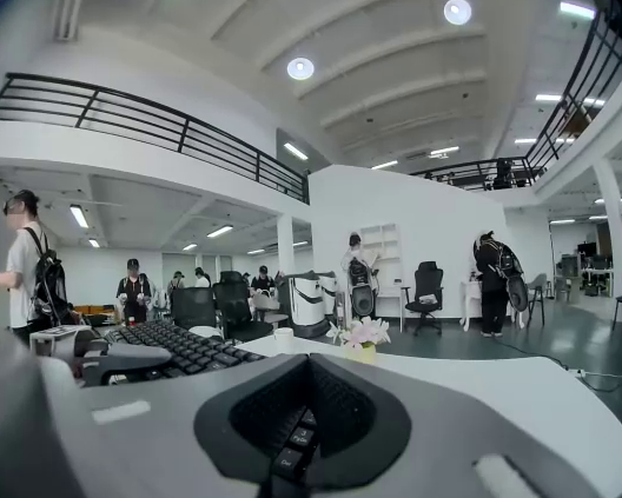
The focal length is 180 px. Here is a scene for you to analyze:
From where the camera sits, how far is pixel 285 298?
274.3 centimetres

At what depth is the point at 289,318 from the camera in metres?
2.644

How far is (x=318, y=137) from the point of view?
499.2cm

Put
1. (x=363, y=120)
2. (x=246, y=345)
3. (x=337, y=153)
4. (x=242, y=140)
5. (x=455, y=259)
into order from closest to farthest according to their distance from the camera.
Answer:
1. (x=246, y=345)
2. (x=455, y=259)
3. (x=242, y=140)
4. (x=363, y=120)
5. (x=337, y=153)

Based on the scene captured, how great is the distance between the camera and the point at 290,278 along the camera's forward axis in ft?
9.069

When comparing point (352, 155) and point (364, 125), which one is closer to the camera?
point (364, 125)

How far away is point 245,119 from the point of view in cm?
315.0

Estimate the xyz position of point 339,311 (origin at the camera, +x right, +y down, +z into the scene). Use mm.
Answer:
(517, 1103, 3002)

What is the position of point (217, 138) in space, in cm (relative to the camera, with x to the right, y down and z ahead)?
(-155.9, -190.4, 258.3)

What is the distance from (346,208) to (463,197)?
2.150 metres

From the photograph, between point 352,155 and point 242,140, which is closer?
point 242,140

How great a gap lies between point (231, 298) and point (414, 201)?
3.274 m

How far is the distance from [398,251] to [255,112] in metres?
4.089

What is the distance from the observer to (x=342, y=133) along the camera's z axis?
17.584 ft

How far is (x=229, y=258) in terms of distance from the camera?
20.768ft

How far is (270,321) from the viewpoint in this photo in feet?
7.142

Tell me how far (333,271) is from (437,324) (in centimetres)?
210.7
